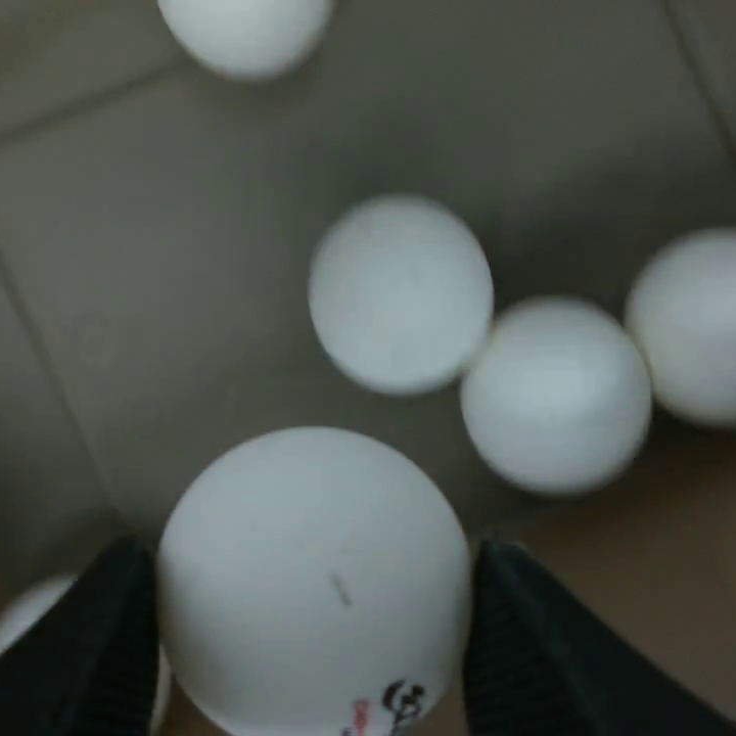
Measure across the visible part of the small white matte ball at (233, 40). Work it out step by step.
Physical span ≈ 3.2 cm
Opposite edges: (178, 40), (321, 40)
Apparent span = 321 − 178 = 143 px
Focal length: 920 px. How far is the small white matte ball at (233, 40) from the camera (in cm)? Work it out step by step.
Distance = focal length × physical span ÷ apparent span = 920 × 3.2 ÷ 143 = 20.6 cm
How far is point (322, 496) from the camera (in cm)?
10.3
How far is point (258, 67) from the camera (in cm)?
20.8
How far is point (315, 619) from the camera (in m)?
0.10
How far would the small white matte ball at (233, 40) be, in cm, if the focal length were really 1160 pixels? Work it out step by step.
Distance = focal length × physical span ÷ apparent span = 1160 × 3.2 ÷ 143 = 26.0 cm
